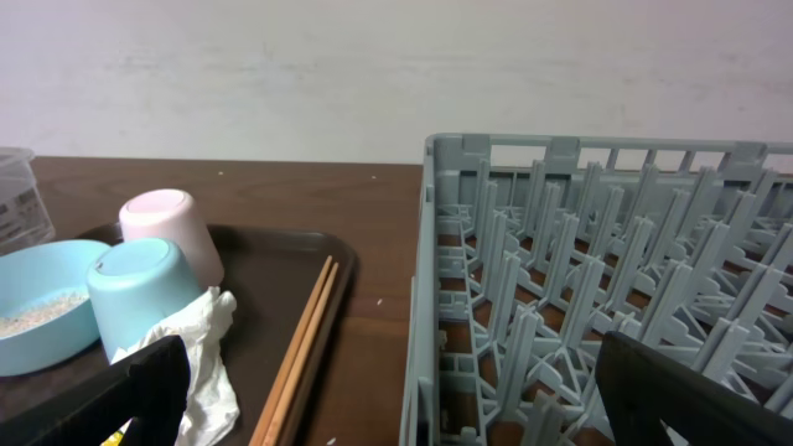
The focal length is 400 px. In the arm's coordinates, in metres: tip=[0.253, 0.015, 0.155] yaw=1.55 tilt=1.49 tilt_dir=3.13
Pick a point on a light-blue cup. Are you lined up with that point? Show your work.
Light-blue cup: at (144, 286)
Spot straight below the gripper: below the picture
Offset right in the picture ~ -0.155 m
Offset up in the picture ~ 0.127 m
Picture right, in the arm's axes = (cos(yaw), sin(yaw)) = (cos(1.55), sin(1.55)) = (0.021, 1.000)
Picture up, in the arm's axes = (-sin(yaw), cos(yaw)) = (-1.000, 0.021)
Move = offset right * picture right + offset up * picture up = -0.155 * (0.021, 1.000) + 0.127 * (-1.000, 0.021) = (-0.130, -0.152) m
Goal = tip + move = (0.253, 0.015) + (-0.130, -0.152) = (0.123, -0.137) m
Distance to move = sqrt((-0.130)**2 + (-0.152)**2) = 0.200 m
Lined up (within 0.02 m)? 0.200 >= 0.02, so no
